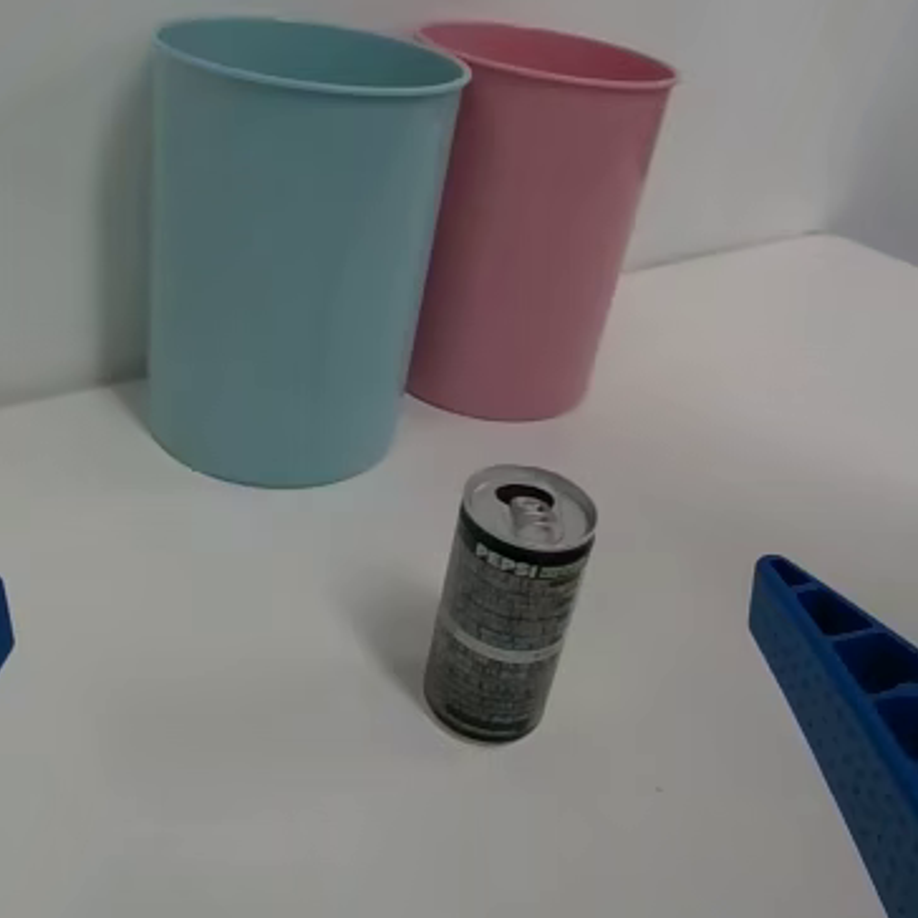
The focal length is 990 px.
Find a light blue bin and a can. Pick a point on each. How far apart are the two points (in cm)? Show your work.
Light blue bin: at (288, 245), depth ≈ 48.4 cm
Can: at (518, 601), depth ≈ 37.1 cm
Offset in the image plane ≈ 17.1 cm
Depth offset = 48.4 − 37.1 = 11.3 cm
Straight-line distance = √(offset in the image plane² + depth offset²) = √(17.1² + 11.3²) = 20.5 cm
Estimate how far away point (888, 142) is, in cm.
108.6
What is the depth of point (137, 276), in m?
0.601
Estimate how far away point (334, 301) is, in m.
0.505
